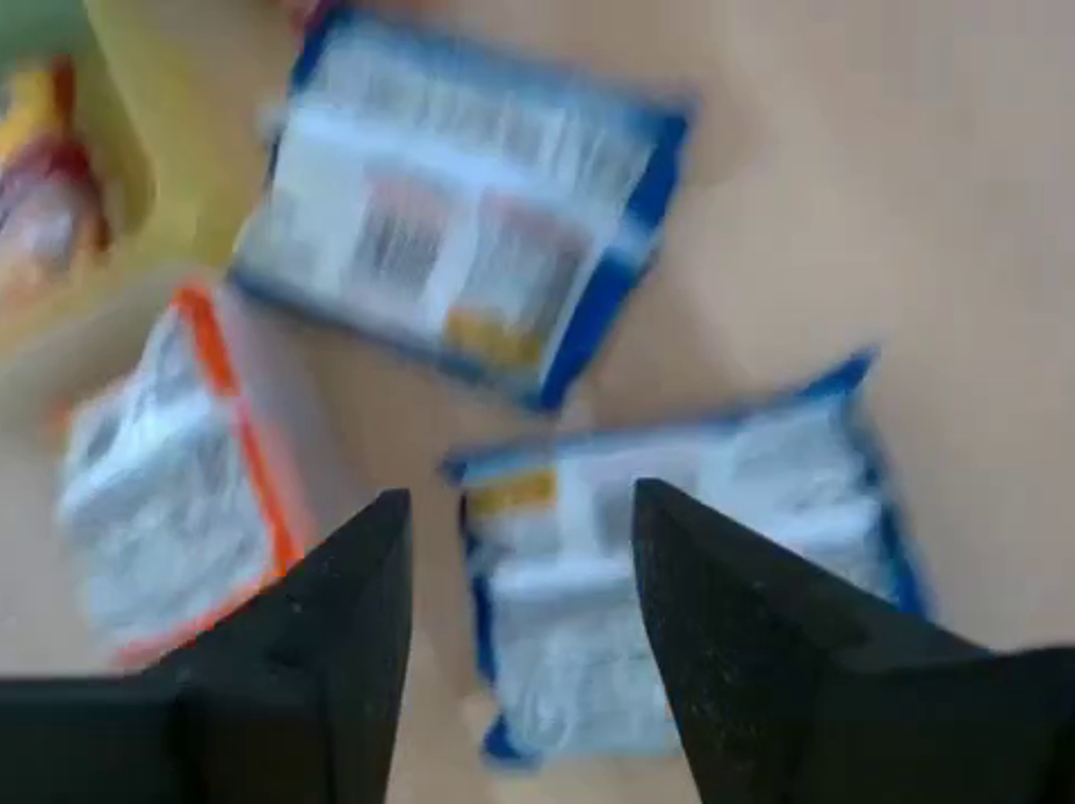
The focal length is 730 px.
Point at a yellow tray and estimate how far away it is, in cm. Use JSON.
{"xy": [174, 156], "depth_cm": 25.3}
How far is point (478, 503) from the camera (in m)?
0.24
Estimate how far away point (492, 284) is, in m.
0.23
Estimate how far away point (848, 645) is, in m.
0.06
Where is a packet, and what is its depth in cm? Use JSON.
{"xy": [451, 228], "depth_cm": 23.8}
